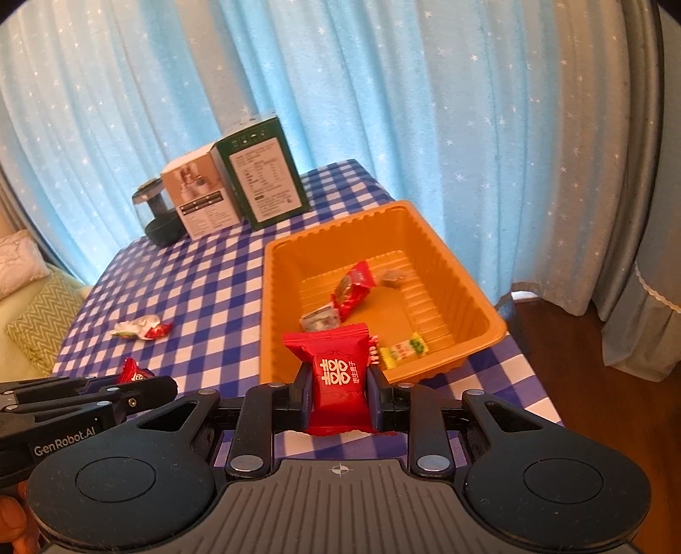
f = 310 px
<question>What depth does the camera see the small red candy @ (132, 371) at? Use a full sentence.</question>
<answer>The distance from the camera to the small red candy @ (132, 371) is 6.5 inches.</answer>
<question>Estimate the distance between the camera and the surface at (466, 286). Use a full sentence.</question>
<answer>The distance from the camera to the surface at (466, 286) is 11.2 inches.</answer>
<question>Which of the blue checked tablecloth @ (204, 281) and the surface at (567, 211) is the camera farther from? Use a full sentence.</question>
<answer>Between the blue checked tablecloth @ (204, 281) and the surface at (567, 211), the object deeper in the scene is the surface at (567, 211).</answer>
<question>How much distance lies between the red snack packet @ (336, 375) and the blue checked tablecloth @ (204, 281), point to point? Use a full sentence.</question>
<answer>Measured in 3D, the distance from the red snack packet @ (336, 375) to the blue checked tablecloth @ (204, 281) is 18.7 inches.</answer>
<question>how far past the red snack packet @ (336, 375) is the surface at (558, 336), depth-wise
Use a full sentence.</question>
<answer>With the red snack packet @ (336, 375) set to zero depth, the surface at (558, 336) sits at 36.3 inches.</answer>
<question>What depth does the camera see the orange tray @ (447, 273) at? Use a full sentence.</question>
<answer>The z-distance from the camera to the orange tray @ (447, 273) is 12.5 inches.</answer>
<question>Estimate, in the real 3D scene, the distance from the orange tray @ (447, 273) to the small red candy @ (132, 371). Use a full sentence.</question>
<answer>The distance of the orange tray @ (447, 273) from the small red candy @ (132, 371) is about 11.6 inches.</answer>
